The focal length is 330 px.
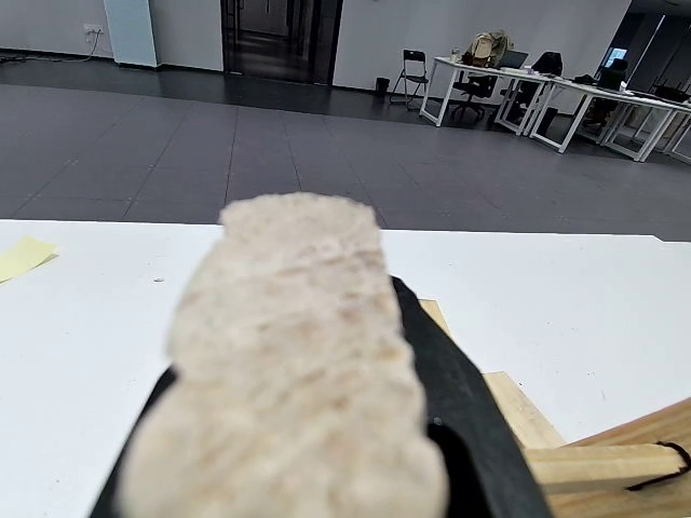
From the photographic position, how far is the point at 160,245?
356mm

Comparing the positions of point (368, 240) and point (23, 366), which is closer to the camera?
point (368, 240)

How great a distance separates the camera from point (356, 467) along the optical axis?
4.7 centimetres

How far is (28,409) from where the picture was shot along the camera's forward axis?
216 mm

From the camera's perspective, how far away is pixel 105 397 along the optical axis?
230mm

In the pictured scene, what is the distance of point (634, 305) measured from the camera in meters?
0.397

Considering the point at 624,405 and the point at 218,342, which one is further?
the point at 624,405

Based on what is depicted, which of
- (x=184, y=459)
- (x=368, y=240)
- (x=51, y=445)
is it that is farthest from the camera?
(x=51, y=445)

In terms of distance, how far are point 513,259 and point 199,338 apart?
1.487ft

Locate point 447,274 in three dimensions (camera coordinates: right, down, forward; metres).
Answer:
(0.131, 0.007, 0.390)

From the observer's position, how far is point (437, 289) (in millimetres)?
367

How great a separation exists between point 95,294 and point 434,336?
0.330m

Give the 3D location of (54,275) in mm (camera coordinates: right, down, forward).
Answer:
(-263, 7, 304)

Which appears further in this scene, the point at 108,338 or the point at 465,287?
the point at 465,287

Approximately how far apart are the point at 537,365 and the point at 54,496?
1.217ft

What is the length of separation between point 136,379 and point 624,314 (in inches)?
19.78

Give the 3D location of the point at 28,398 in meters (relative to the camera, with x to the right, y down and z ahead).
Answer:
(-0.211, 0.090, 0.221)

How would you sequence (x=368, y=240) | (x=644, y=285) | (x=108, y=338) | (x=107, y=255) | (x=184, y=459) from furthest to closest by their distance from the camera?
1. (x=644, y=285)
2. (x=107, y=255)
3. (x=108, y=338)
4. (x=368, y=240)
5. (x=184, y=459)

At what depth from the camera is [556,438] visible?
9.35 inches

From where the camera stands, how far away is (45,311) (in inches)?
10.80

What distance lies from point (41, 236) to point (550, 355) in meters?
0.527

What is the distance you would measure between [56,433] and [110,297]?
0.120 meters

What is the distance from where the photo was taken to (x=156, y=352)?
0.857 ft
